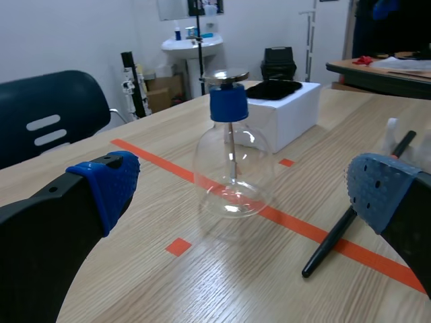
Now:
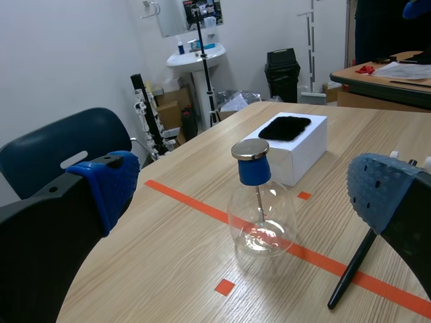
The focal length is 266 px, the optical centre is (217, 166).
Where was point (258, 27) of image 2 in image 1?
[259, 22]
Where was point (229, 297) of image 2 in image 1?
[181, 257]
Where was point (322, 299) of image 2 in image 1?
[295, 266]
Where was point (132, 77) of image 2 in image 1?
[122, 53]
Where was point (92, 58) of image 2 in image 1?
[82, 30]
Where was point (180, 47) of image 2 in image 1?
[177, 33]
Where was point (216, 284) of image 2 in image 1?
[168, 243]
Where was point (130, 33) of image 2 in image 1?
[127, 10]
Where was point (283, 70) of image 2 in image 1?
[279, 68]
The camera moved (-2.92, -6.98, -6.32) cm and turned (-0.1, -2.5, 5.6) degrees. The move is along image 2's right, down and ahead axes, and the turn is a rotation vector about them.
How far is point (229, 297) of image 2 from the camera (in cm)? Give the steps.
In image 1: (181, 257)
Lens distortion: small
Corrected for the turn = (181, 257) rotated by (0.1, 2.5, -5.6) degrees = (202, 259)
Parallax in y = 259 - 297 = -38 px
Pixels from centre = 259 - 166 = 93 px
Depth = (focal length * move down - pixels from centre * move ahead) / parallax = (266 * (-6.98) - 93 * (-6.32)) / (-38) = (-1856.68 - (-587.76)) / (-38) = -1268.92 / (-38) = 33.4 cm
